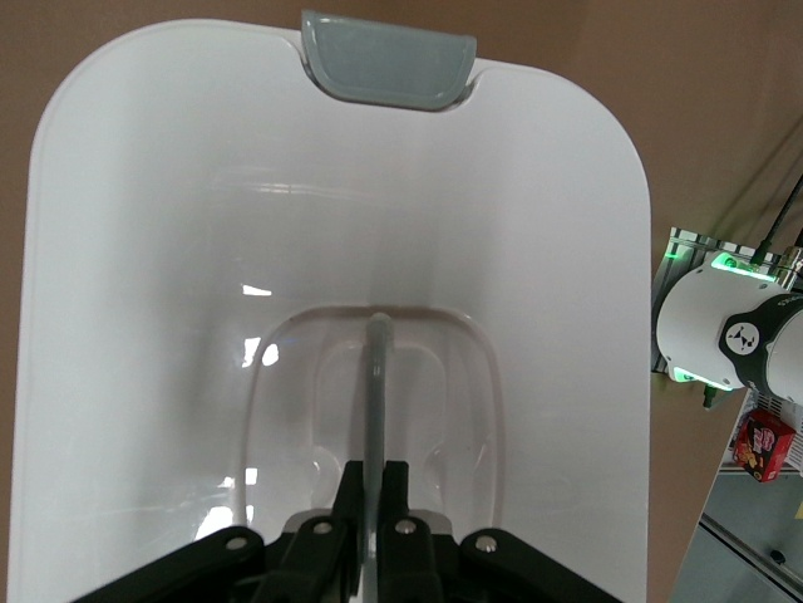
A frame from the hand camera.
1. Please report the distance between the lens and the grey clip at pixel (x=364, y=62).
16 cm
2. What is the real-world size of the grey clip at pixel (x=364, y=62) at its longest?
6 cm
